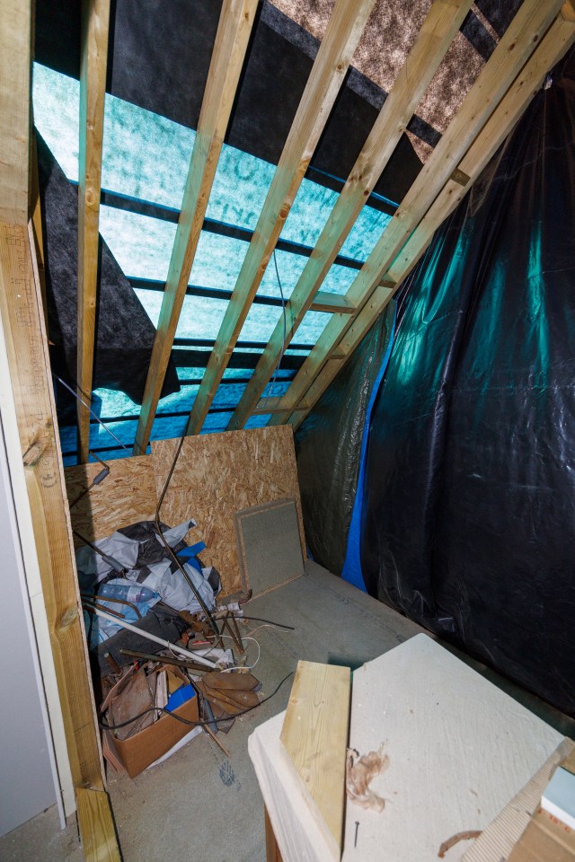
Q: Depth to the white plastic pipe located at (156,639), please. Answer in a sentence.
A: Along the camera's viewing axis, the white plastic pipe located at (156,639) is 1.95 meters out.
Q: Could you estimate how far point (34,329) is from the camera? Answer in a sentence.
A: Seen from the camera, point (34,329) lies at a depth of 1.39 meters.
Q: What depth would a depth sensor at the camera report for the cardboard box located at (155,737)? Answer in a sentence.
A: The camera's distance to the cardboard box located at (155,737) comes out to 1.69 meters.
